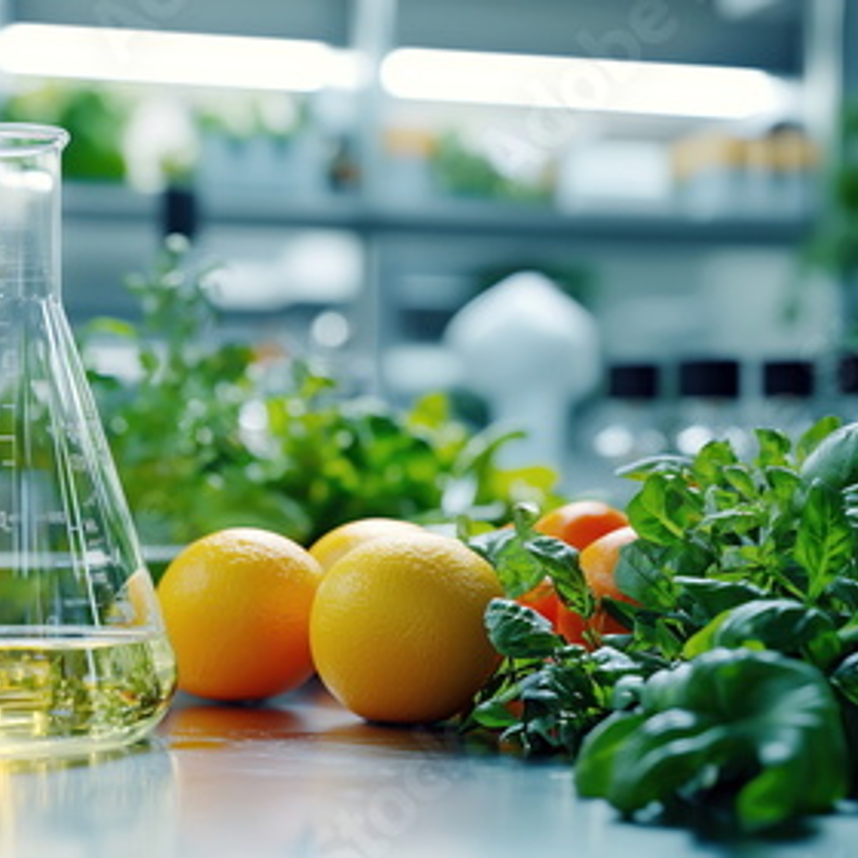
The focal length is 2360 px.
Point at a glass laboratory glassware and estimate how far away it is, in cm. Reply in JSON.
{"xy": [13, 513], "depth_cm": 81.3}
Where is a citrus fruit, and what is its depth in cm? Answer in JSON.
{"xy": [406, 629], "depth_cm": 83.9}
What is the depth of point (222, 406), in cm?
116.9
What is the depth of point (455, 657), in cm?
84.4
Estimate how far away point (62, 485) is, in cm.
83.2
